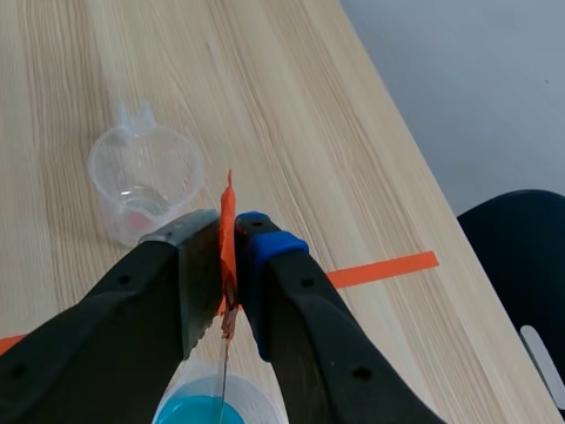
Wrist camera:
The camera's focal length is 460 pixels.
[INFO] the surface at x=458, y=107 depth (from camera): 100.5 cm.
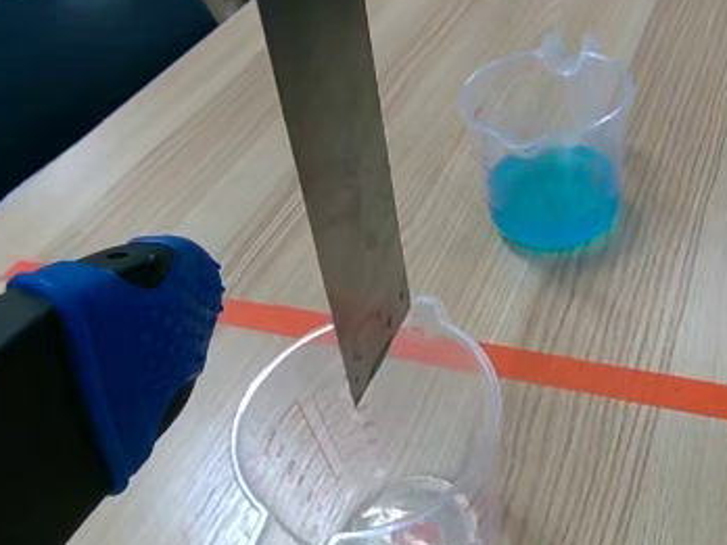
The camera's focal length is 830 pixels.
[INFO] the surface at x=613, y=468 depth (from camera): 34.4 cm.
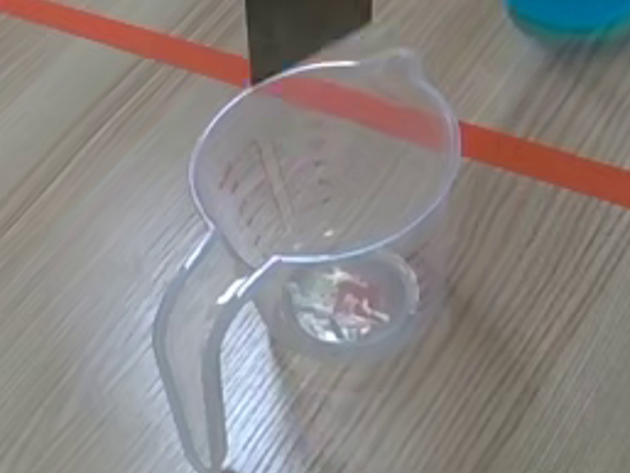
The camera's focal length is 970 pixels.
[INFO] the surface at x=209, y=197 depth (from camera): 34.9 cm.
